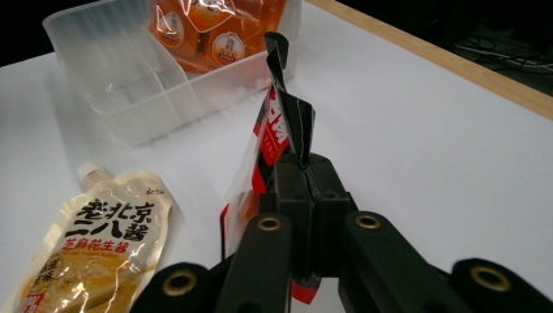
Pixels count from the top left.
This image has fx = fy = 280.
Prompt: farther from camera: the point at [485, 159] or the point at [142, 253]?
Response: the point at [485, 159]

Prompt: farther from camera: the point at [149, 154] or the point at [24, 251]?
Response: the point at [149, 154]

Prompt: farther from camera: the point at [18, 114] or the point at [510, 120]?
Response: the point at [18, 114]

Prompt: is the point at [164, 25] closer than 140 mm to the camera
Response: no

